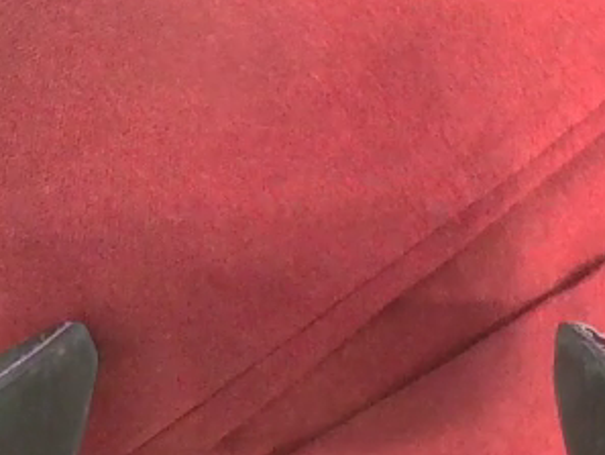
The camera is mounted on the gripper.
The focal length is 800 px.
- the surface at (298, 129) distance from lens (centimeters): 14.9
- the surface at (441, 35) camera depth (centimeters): 14.8
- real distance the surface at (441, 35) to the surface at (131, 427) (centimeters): 9.7
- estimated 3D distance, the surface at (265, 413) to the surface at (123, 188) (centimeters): 5.5
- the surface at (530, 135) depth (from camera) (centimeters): 15.6
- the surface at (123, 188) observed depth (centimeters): 14.8
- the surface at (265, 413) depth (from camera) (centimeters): 16.5
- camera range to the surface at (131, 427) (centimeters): 16.0
